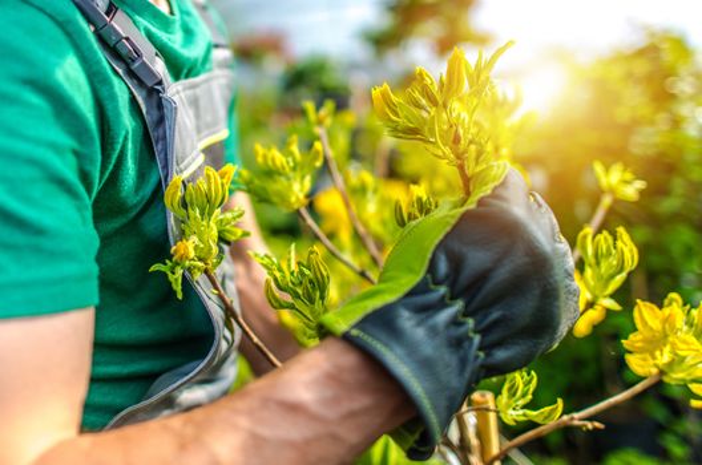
What is the distance between the camera and the glove cuff in cm? Tell me briefly.
73.8 centimetres.
which is deeper the black work glove or the plant stem near 347,198
Tell me briefly.
I'd go with the plant stem.
Work out how far the leafy sprout near 200,225 is from the camera's viewpoint. I need it in cm. Tell me briefly.
Maybe 83.1 centimetres.
In three-dimensional space, how far apart are the plant stem near 347,198 and the glove cuff near 422,359 in cm? Tell me briefly.
Estimated: 45.6 centimetres.
How far would I have to move to get from the leafy sprout near 200,225 to the yellow flower near 455,118 in a straight line in cm? Tell me briefly.
Roughly 21.1 centimetres.
How far from the camera would you say the yellow flower near 455,118 is in cm? Tell me briefly.
It's roughly 78.1 centimetres from the lens.
